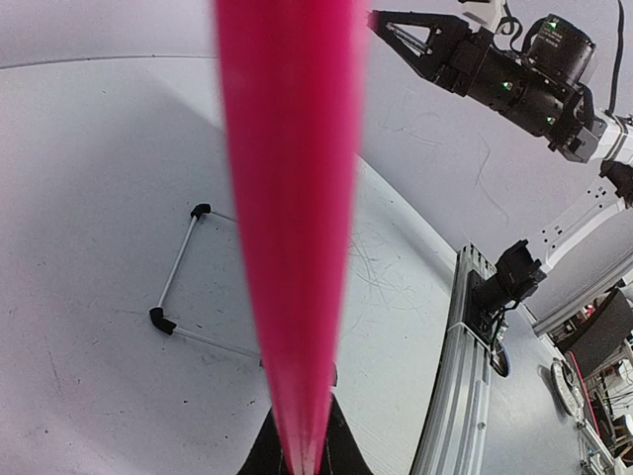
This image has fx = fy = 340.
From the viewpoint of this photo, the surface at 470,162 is 67 centimetres away.
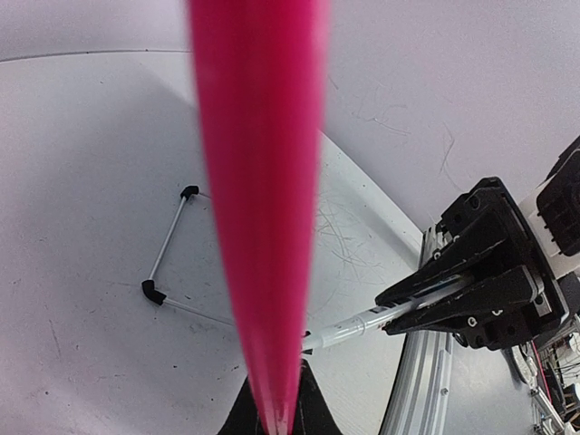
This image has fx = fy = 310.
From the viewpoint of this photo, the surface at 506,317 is 14 centimetres away.
